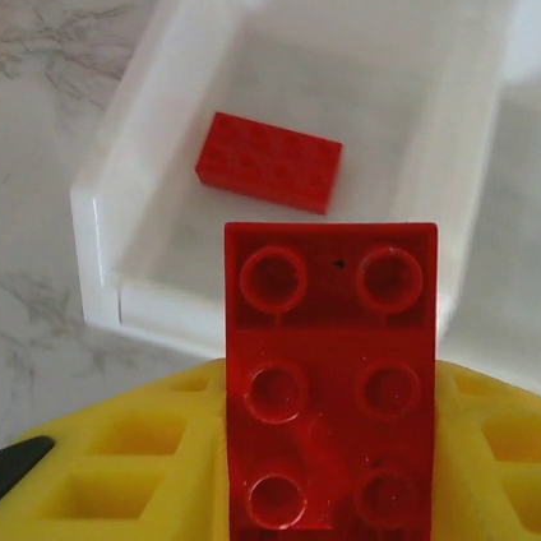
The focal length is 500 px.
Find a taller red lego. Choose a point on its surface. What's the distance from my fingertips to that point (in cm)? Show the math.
Where the fingertips would meet: at (331, 388), depth ≈ 9.5 cm
Taller red lego: at (332, 301), depth ≈ 7.5 cm
Forward = object depth − fingertip depth = 7.5 − 9.5 = -2.0 cm
Right of the fingertips ≈ 0.0 cm
Down from the fingertips ≈ -1.9 cm
Total distance = √(forward² + right² + down²) = √((-2.0)² + 0.0² + (-1.9)²) = 2.8 cm
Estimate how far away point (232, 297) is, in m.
0.074
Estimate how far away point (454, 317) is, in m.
0.235
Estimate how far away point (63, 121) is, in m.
0.255
